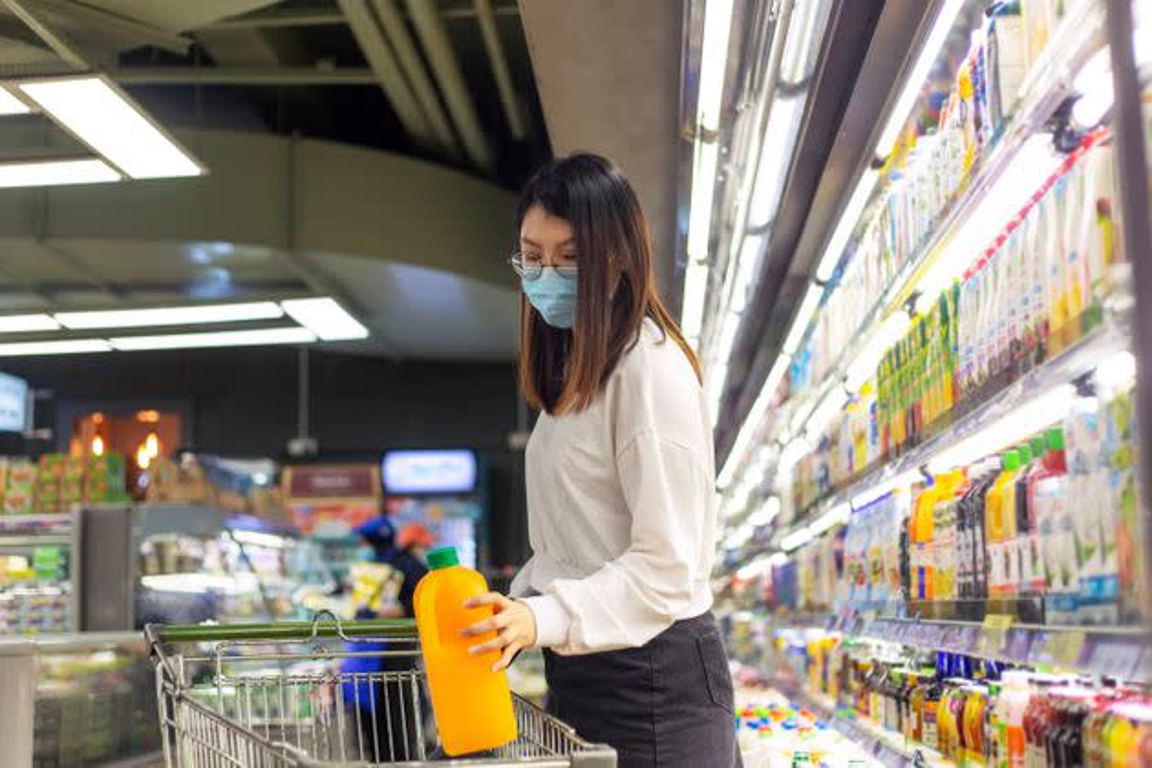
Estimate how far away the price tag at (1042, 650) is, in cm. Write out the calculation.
Edge pixels: (1041, 632), (1041, 663)
Real size ≈ 4.4 cm
Size in the image = 663 - 632 = 31 px
Focal length ≈ 1430 px
Depth = focal length · real size / size in the image = 1430 · 4.4 / 31 = 203.0 cm
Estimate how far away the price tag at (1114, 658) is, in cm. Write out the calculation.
Edge pixels: (1090, 653), (1151, 660)
Real size ≈ 7.1 cm
Size in the image = √((1151 - 1090)² + (660 - 653)²) = 61 px
Depth = focal length · real size / size in the image = 1430 · 7.1 / 61 = 166.4 cm
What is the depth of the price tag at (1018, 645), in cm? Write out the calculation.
Edge pixels: (1020, 627), (1020, 662)
Real size ≈ 5.1 cm
Size in the image = 662 - 627 = 35 px
Depth = focal length · real size / size in the image = 1430 · 5.1 / 35 = 208.4 cm
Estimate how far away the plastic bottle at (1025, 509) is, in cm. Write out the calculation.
Edge pixels: (1025, 445), (1026, 595)
Real size ≈ 24.7 cm
Size in the image = √((1026 - 1025)² + (595 - 445)²) = 150 px
Depth = focal length · real size / size in the image = 1430 · 24.7 / 150 = 235.5 cm
